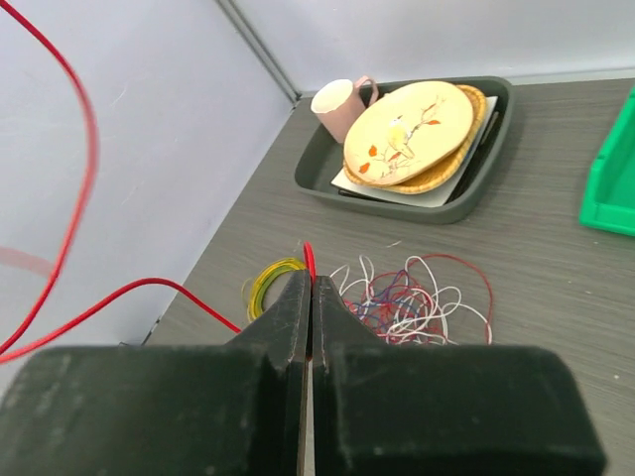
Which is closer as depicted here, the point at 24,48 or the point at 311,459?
the point at 311,459

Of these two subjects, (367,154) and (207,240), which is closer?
(367,154)

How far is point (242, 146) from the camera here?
36.91 inches

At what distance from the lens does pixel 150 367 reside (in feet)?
0.109

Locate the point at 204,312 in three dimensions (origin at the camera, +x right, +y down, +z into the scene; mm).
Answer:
(-217, 144, 738)

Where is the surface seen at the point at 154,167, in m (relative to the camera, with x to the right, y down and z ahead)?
(-0.339, -0.145, 0.797)

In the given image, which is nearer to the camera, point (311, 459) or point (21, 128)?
point (311, 459)

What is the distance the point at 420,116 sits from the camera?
59.9 centimetres

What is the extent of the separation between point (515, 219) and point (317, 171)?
0.368 metres

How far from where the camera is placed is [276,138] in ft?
3.060

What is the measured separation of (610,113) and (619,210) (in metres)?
0.195

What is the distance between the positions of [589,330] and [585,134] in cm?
27.7

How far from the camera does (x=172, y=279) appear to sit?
0.875 m

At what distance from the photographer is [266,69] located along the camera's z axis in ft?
3.086

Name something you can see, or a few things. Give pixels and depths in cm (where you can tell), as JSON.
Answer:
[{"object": "red cable", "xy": [92, 149]}, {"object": "green bin", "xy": [614, 178], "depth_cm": 45.7}]

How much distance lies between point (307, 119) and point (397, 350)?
2.981 ft

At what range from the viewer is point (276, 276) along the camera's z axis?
68.4cm

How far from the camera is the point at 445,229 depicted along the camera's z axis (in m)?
0.560
